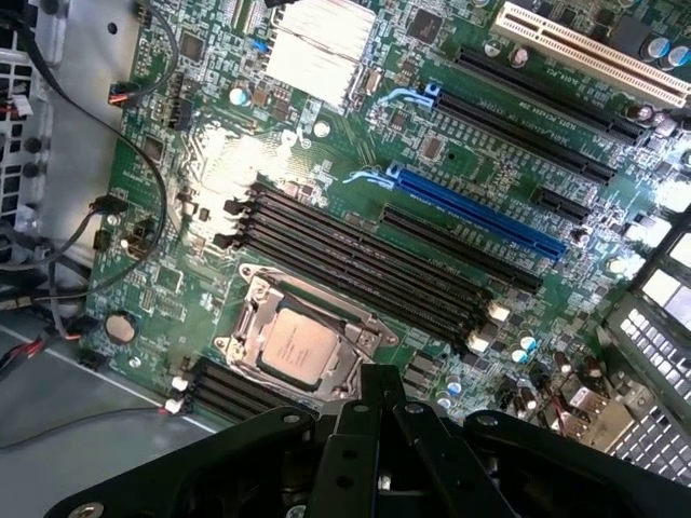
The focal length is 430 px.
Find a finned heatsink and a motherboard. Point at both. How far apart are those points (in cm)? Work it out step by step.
Finned heatsink: at (322, 35), depth ≈ 19.6 cm
Motherboard: at (428, 188), depth ≈ 20.9 cm
Offset in the image plane ≈ 8.6 cm
Depth offset = 20.9 - 19.6 = 1.3 cm
Distance = √(offset in the image plane² + depth offset²) = √(8.6² + 1.3²) = 8.7 cm
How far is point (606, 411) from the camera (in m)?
0.222
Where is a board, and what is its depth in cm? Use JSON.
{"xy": [184, 297], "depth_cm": 26.9}
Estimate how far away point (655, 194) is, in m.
0.201
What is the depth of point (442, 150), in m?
0.212
